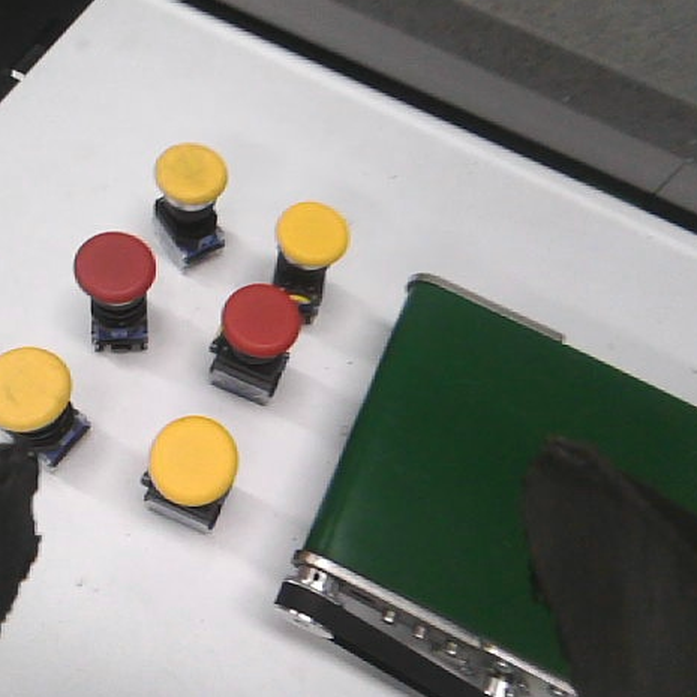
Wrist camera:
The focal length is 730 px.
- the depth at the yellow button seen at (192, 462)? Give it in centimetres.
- About 31.4 centimetres
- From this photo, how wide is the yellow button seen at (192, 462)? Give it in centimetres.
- About 3.8 centimetres
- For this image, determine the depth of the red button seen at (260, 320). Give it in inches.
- About 13.7 inches
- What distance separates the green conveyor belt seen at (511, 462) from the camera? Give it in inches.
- About 13.5 inches
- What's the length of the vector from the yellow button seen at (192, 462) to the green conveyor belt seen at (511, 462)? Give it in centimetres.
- About 14.7 centimetres
